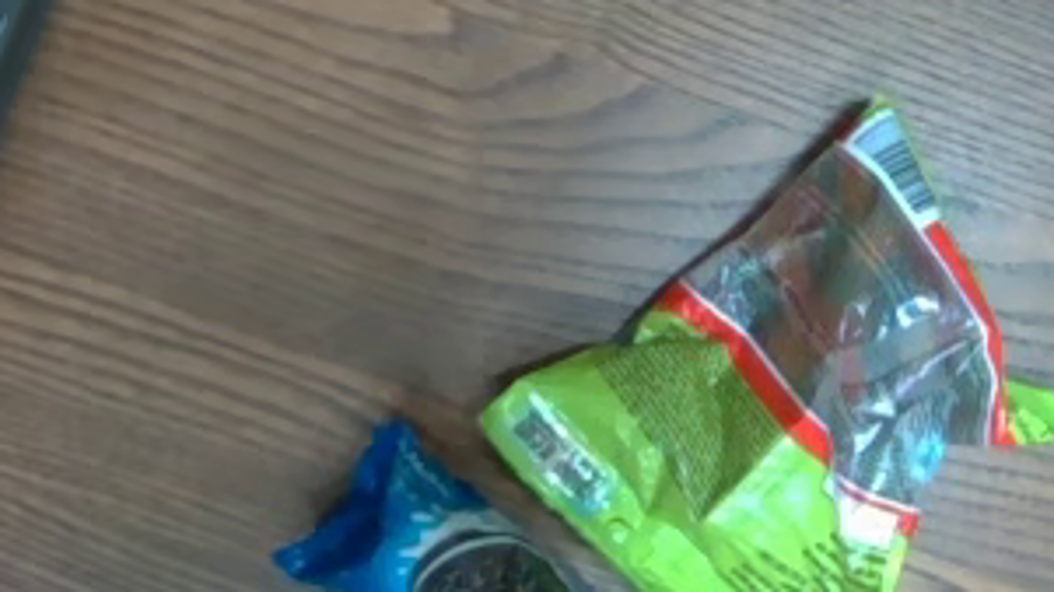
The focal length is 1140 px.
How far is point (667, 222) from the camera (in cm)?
38.0
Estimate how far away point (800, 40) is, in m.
0.383
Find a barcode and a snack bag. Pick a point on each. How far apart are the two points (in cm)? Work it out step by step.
Barcode: pixel (880, 145), depth ≈ 35.7 cm
Snack bag: pixel (733, 443), depth ≈ 34.5 cm
Difference across the image ≈ 10.3 cm
Depth difference = 35.7 − 34.5 = 1.2 cm
Straight-line distance = √(difference across the image² + depth difference²) = √(10.3² + 1.2²) = 10.4 cm
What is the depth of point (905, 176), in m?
0.355
